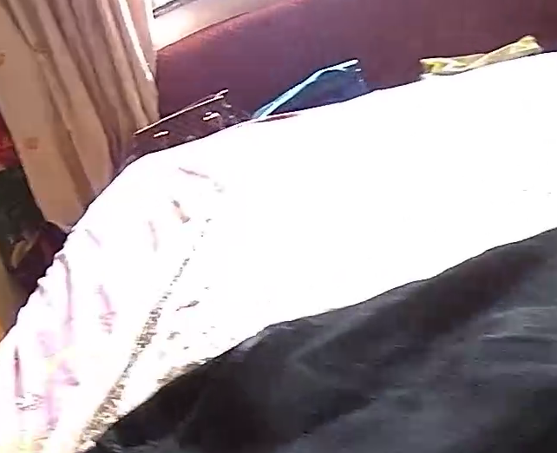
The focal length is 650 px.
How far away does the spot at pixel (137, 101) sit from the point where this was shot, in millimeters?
1939 mm.

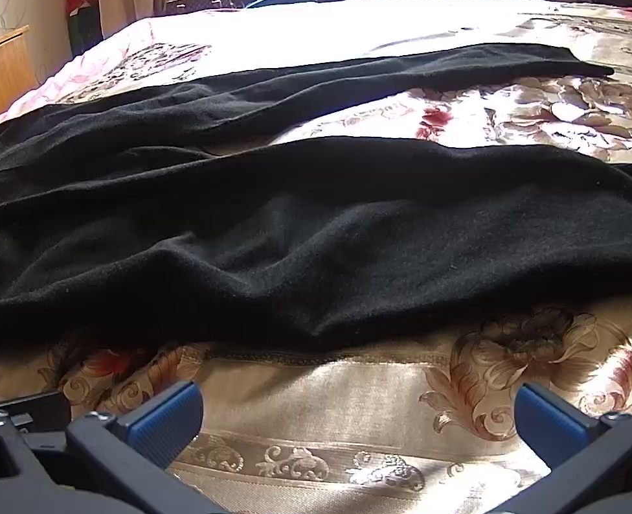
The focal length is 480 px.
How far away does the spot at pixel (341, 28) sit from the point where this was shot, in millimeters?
795 mm.

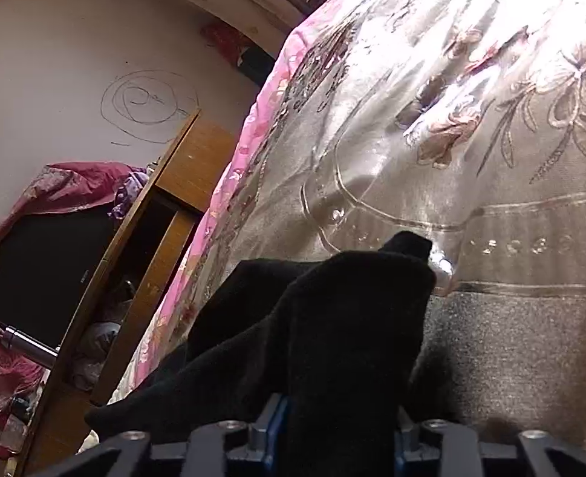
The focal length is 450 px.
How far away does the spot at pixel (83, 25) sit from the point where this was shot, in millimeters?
1966 mm.

